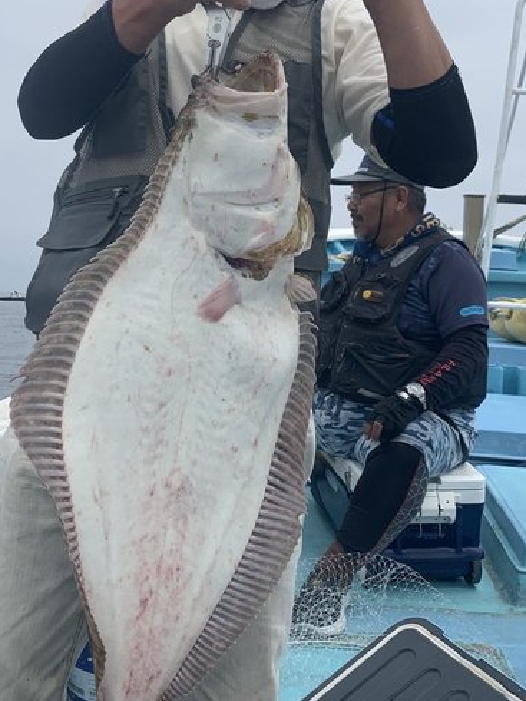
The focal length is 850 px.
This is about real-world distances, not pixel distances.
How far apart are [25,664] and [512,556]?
8.87 ft

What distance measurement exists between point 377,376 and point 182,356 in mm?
2704

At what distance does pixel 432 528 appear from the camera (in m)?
3.93

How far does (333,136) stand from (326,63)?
0.18m

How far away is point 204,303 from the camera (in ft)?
5.02

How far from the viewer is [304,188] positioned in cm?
192

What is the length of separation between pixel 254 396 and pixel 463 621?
2.59 m

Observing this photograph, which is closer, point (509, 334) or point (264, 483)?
point (264, 483)

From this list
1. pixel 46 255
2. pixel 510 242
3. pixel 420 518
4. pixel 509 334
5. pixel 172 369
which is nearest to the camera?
pixel 172 369

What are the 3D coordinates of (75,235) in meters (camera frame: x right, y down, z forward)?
(-0.40, -0.24, 1.78)

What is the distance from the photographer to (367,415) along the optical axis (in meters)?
4.08

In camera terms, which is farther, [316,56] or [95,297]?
[316,56]

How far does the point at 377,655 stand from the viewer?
2108 mm

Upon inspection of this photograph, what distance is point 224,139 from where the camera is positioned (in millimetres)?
1545

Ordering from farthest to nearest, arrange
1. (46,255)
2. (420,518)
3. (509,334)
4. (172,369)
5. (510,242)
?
(510,242) → (509,334) → (420,518) → (46,255) → (172,369)

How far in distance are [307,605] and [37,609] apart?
1956 mm

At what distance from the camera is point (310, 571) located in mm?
3864

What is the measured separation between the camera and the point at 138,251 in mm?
1550

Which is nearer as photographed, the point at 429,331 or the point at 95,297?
the point at 95,297

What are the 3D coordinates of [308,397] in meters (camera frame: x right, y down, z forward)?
(0.09, 0.09, 1.71)

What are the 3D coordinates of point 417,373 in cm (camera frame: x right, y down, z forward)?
(73, 10, 408)

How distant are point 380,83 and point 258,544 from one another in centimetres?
100

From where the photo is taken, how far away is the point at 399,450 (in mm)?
3702
